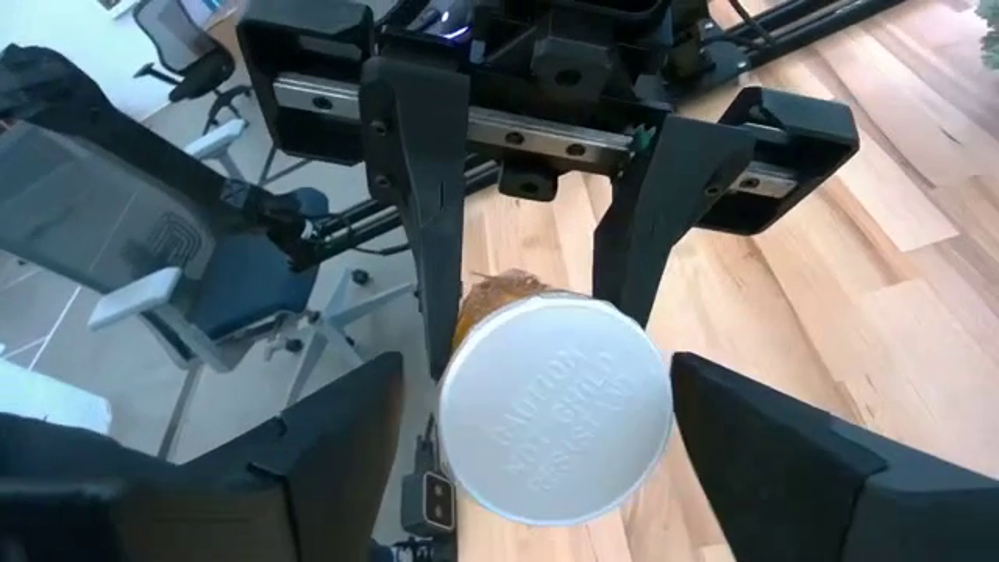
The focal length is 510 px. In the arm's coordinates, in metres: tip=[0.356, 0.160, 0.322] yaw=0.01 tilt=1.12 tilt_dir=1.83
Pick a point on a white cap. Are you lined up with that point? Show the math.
White cap: pixel (556, 409)
Where the gripper would land if lowered vertically: (543, 369)
Offset right in the picture: about 0.004 m
Offset up in the picture: about -0.012 m
Picture right, in the arm's axes = (cos(yaw), sin(yaw)) = (cos(0.01), sin(0.01)) = (1.000, 0.010)
Picture up, in the arm's axes = (-sin(yaw), cos(yaw)) = (-0.010, 1.000)
Move = offset right * picture right + offset up * picture up = 0.004 * (1.000, 0.010) + (-0.012) * (-0.010, 1.000) = (0.004, -0.012) m
New position = tip + move = (0.356, 0.160) + (0.004, -0.012) = (0.360, 0.148) m
Distance to move = sqrt(0.004^2 + (-0.012)^2) = 0.013 m
Lined up (within 0.02 m)? 0.013 < 0.02, so yes
